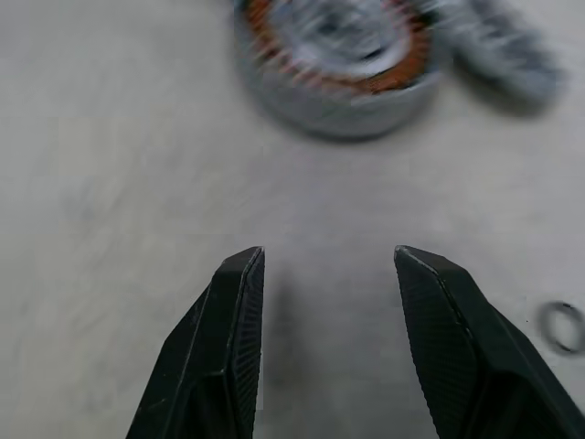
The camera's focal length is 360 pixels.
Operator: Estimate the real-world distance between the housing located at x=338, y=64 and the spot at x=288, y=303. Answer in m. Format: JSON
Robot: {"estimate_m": 0.088}
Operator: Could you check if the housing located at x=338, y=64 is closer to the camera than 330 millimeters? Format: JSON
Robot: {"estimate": true}
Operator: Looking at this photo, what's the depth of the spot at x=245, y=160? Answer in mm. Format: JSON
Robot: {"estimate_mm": 136}
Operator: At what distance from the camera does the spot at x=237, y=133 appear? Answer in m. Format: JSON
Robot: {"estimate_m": 0.141}
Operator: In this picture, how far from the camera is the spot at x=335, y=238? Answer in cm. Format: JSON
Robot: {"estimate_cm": 12.5}
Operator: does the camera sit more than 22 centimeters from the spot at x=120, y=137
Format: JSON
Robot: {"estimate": false}
